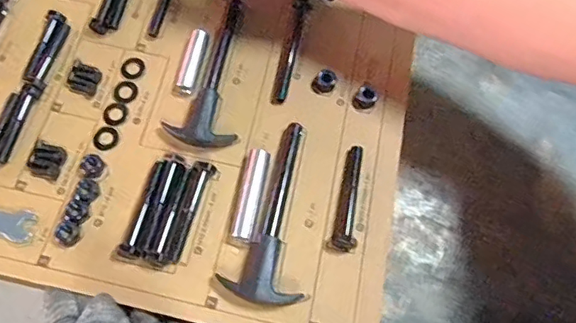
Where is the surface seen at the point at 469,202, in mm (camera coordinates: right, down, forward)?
(146, 32, 444)

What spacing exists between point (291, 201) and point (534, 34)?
0.19 metres

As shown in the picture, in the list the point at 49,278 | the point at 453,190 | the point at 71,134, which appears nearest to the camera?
the point at 49,278

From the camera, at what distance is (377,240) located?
381 mm

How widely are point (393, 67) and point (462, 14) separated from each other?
8.2cm

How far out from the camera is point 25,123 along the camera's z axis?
0.39 metres

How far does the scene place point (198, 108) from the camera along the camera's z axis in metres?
0.39

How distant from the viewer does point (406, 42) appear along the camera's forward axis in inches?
16.75

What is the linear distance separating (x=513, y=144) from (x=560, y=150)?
0.129 ft

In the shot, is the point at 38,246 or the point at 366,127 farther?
the point at 366,127

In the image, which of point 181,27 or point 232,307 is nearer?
point 232,307

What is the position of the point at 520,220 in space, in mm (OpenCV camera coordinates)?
(186, 46, 442)

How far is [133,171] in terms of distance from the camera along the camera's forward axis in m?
0.39

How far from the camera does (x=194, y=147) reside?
0.40m

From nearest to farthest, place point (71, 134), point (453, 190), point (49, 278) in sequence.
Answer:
point (49, 278) < point (71, 134) < point (453, 190)

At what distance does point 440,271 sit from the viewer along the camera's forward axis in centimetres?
42.1

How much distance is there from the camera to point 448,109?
47.1 cm

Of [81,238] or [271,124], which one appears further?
[271,124]

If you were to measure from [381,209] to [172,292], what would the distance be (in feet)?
0.52

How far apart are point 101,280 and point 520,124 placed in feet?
1.20

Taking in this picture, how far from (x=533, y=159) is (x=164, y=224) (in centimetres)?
31.2

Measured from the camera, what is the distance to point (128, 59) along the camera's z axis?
0.41 meters

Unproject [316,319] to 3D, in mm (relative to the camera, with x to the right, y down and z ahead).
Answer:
(17, 101, 353)
